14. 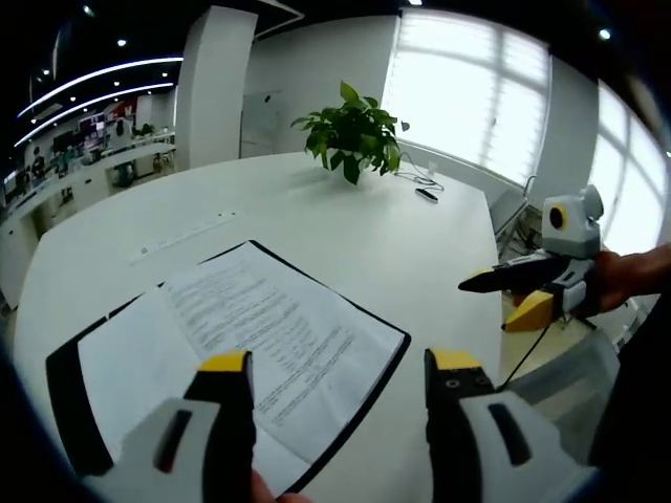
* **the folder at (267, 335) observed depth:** 9 inches.
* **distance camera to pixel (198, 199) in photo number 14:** 21 inches.
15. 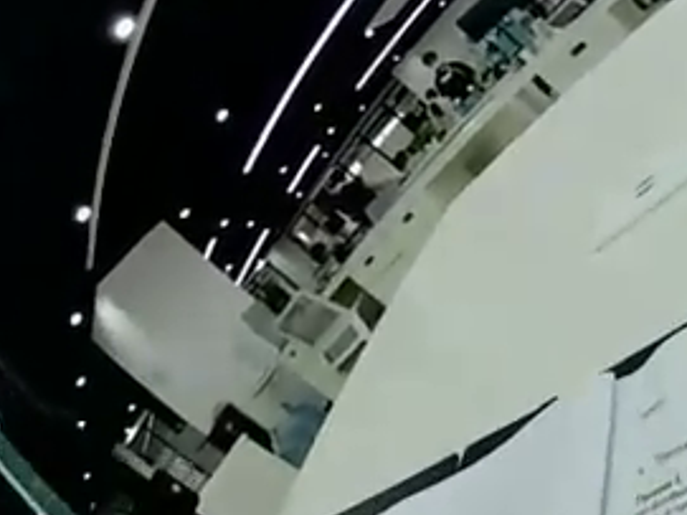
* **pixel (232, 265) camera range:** 228 inches.
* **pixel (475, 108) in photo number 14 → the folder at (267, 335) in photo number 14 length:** 96 inches.
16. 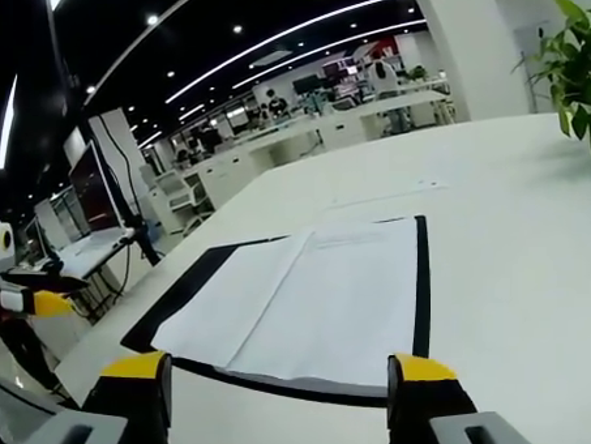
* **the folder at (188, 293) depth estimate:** 19 inches.
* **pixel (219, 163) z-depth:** 112 inches.
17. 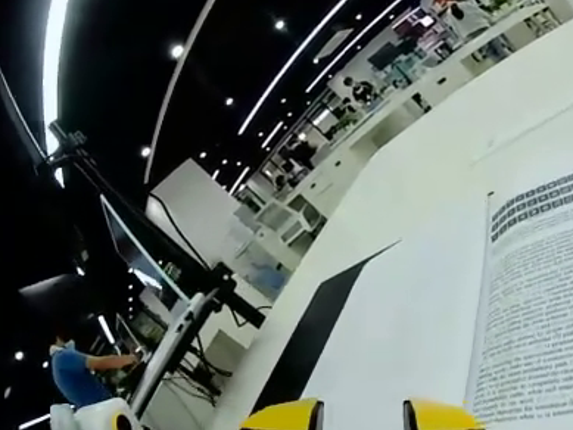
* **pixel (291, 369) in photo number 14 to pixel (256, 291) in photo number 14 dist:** 5 inches.
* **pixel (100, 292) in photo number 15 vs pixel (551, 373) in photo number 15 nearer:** Pixel (551, 373) in photo number 15.
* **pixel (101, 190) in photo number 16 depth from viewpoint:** 22 inches.
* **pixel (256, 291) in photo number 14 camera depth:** 11 inches.
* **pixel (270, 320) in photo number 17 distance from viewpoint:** 22 inches.
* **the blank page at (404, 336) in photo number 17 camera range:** 8 inches.
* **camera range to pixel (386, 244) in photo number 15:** 107 inches.
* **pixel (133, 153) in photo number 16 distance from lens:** 164 inches.
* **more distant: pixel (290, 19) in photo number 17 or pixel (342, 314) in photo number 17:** Pixel (290, 19) in photo number 17.
